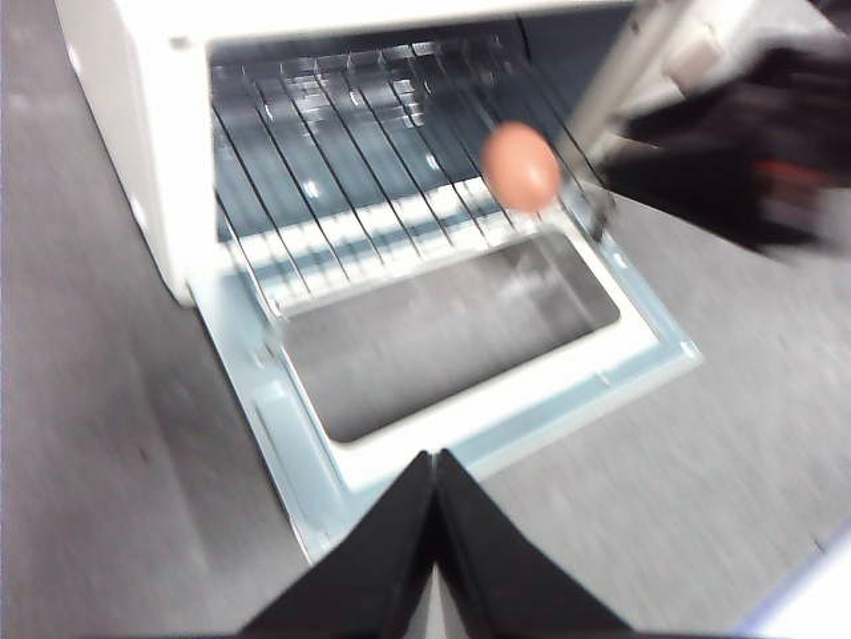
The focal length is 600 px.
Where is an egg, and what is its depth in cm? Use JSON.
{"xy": [519, 167], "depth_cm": 36.3}
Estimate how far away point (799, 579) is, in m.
0.403
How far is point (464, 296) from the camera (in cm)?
44.4
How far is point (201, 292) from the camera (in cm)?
35.1
